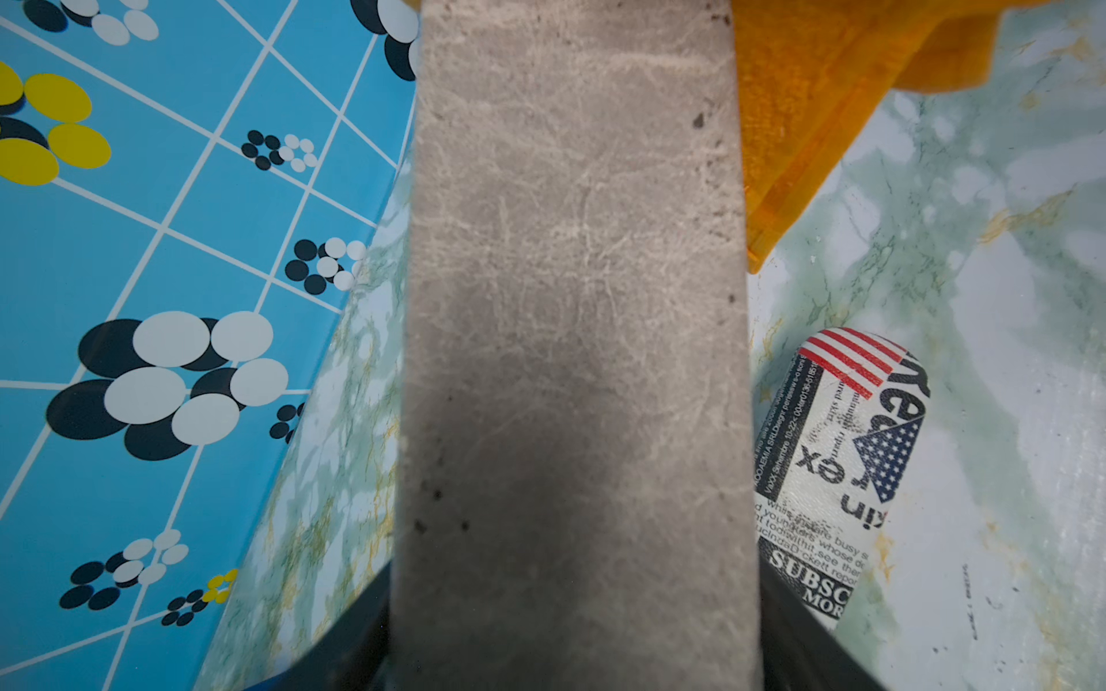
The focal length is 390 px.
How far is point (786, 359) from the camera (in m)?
0.24
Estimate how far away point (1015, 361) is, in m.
0.19
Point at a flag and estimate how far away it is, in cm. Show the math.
Position in the image: (858, 356)
Edge pixels: (835, 376), (865, 333)
Size in the image = √((865 − 835)² + (376 − 333)²) = 52 px
True size ≈ 2.8 cm
Depth = focal length × true size / size in the image = 390 × 2.8 / 52 = 21.0 cm
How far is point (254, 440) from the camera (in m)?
0.49
